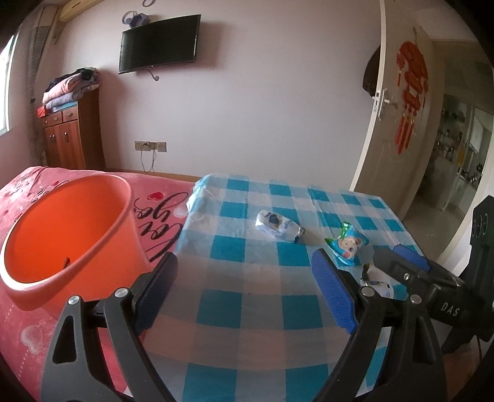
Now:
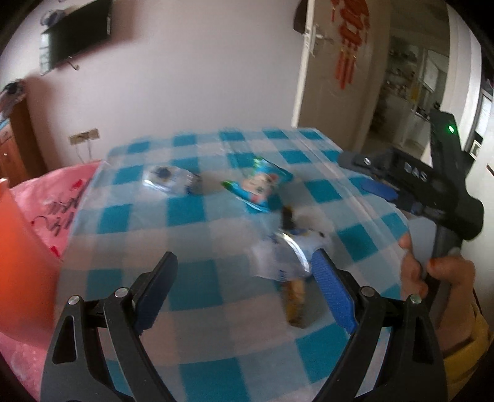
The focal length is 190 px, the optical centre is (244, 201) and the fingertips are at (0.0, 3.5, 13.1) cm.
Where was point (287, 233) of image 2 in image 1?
[367, 283]
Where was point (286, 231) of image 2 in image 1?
[366, 281]
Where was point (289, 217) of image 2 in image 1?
[366, 271]
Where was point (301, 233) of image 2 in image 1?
[375, 284]
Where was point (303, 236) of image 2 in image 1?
[377, 286]
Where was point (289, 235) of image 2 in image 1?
[369, 284]
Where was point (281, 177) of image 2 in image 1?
[363, 241]
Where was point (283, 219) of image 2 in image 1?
[363, 272]
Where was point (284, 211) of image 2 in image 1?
[364, 267]
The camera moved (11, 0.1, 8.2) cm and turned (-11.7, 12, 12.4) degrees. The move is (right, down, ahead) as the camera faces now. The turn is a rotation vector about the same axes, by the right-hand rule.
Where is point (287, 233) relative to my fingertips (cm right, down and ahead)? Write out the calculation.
Match in image 1: (367, 283)
Lens distortion: too large to triangulate
Depth by eye ≈ 20.8 cm
Right of the camera ≈ 4.9 cm
Down from the camera ≈ 3.6 cm
Offset = (right, down, depth) - fingertips = (4.9, 3.6, 20.8) - (0.0, 3.5, 13.1) = (4.9, 0.1, 7.7) cm
Between the fingers? no
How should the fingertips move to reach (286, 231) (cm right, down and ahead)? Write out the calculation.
Match in image 1: (366, 281)
Lens distortion: too large to triangulate
Depth by eye ≈ 21.5 cm
Right of the camera = (x - centre x) · depth / focal length = (286 - 244) · 21.5 / 190 = 4.8 cm
Down from the camera = (y - centre y) · depth / focal length = (231 - 201) · 21.5 / 190 = 3.4 cm
Offset = (right, down, depth) - fingertips = (4.8, 3.4, 21.5) - (0.0, 3.5, 13.1) = (4.8, -0.1, 8.4) cm
Between the fingers? no
